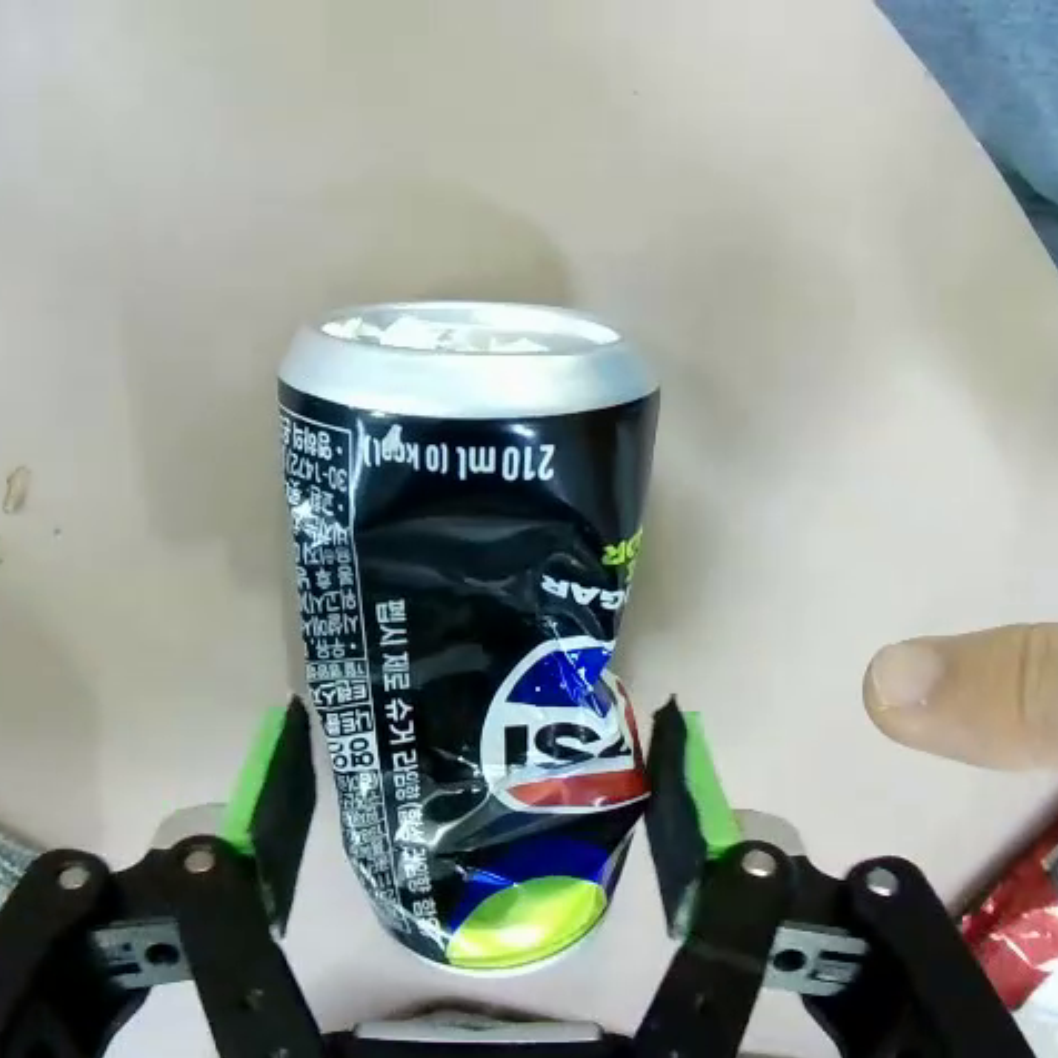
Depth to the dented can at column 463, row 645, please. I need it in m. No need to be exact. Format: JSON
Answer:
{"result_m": 0.11}
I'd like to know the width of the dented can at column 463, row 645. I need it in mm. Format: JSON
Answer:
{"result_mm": 45}
